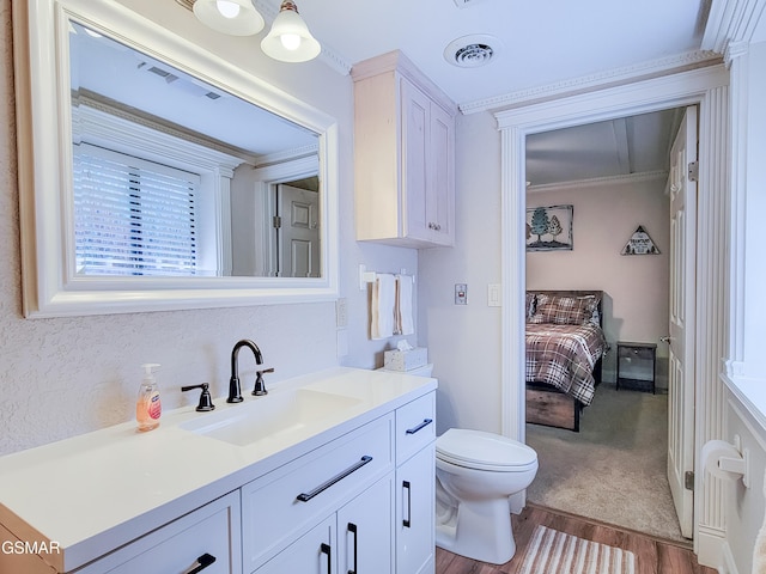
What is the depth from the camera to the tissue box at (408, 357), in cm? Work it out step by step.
Opposite edges: (383, 361), (428, 358)
Actual span across the line of sight ≈ 22.4 cm
Span in the image = √((428 − 383)² + (361 − 358)²) = 45 px
Focal length ≈ 420 px
Distance = focal length × actual span / span in the image = 420 × 22.4 / 45 = 209.1 cm
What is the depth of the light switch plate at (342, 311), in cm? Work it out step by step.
Opposite edges: (341, 297), (342, 328)
Actual span across the line of sight ≈ 13.9 cm
Span in the image = √((342 − 341)² + (328 − 297)²) = 31 px
Distance = focal length × actual span / span in the image = 420 × 13.9 / 31 = 188.3 cm
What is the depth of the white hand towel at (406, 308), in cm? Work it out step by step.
Opposite edges: (404, 274), (406, 335)
Actual span across the line of sight ≈ 32.8 cm
Span in the image = √((406 − 404)² + (335 − 274)²) = 61 px
Distance = focal length × actual span / span in the image = 420 × 32.8 / 61 = 225.8 cm
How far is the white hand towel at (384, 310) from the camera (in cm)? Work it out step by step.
Opposite edges: (384, 273), (381, 339)
Actual span across the line of sight ≈ 33.0 cm
Span in the image = √((384 − 381)² + (339 − 273)²) = 66 px
Distance = focal length × actual span / span in the image = 420 × 33.0 / 66 = 210.0 cm
